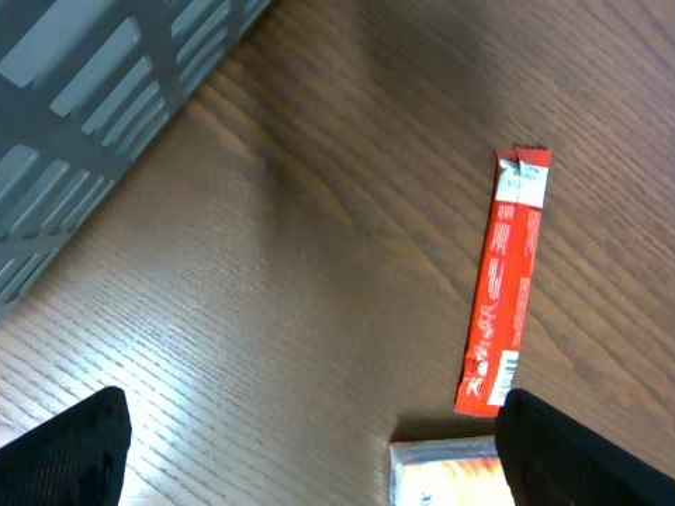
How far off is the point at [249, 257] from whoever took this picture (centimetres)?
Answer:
About 24.5 centimetres
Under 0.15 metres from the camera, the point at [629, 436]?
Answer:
No
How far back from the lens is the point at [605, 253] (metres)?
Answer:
About 0.288 metres
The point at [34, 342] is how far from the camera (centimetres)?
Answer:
About 22.4 centimetres
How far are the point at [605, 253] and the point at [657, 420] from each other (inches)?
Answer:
About 4.4 inches
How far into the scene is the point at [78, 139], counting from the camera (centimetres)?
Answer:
About 12.9 centimetres
